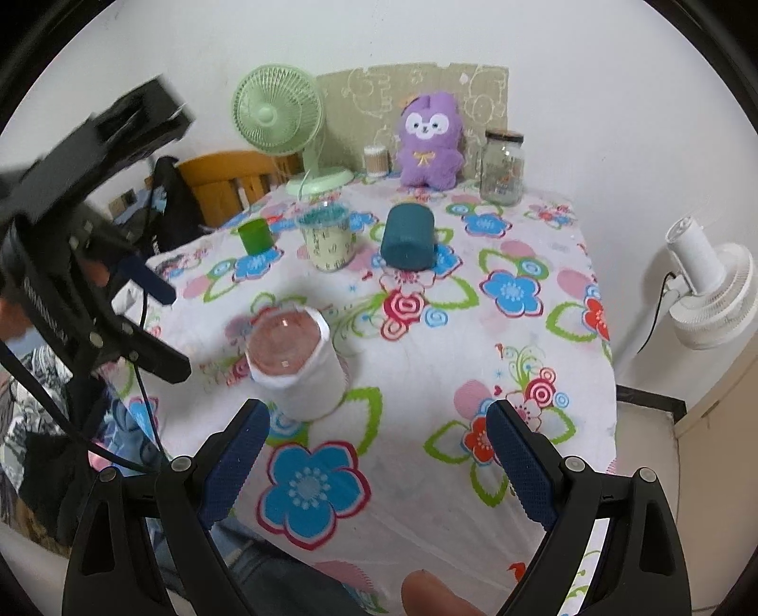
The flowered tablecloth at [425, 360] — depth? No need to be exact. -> About 27 centimetres.
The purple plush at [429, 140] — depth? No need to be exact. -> About 50 centimetres.
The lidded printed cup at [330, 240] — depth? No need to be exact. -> About 35 centimetres.
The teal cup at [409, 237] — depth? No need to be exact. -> About 33 centimetres.
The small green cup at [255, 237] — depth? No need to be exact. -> About 43 centimetres.
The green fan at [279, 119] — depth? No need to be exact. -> About 46 centimetres.
